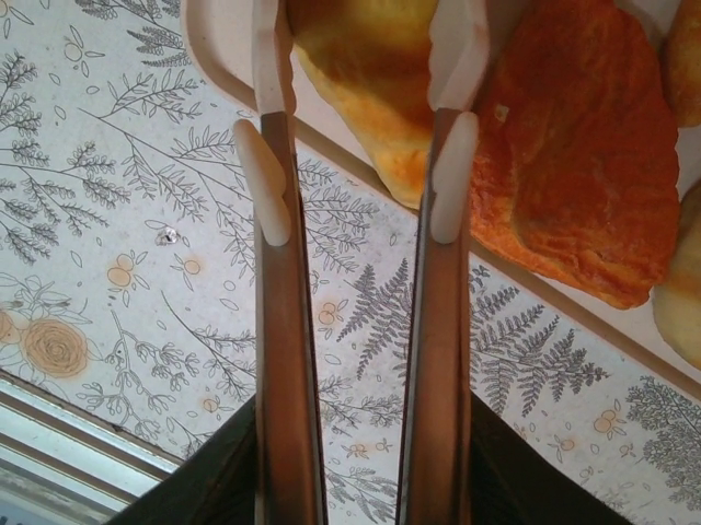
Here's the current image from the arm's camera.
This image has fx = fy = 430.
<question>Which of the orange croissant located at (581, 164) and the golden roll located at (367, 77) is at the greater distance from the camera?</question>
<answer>orange croissant</answer>
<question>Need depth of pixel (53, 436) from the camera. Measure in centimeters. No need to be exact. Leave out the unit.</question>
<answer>26</answer>
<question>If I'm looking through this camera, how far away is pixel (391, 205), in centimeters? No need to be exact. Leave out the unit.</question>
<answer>22</answer>
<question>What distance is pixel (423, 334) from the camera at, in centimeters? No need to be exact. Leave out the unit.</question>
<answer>8</answer>
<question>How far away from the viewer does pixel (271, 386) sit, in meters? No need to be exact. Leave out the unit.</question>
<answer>0.08</answer>
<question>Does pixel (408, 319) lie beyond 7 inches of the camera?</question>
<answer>Yes.</answer>
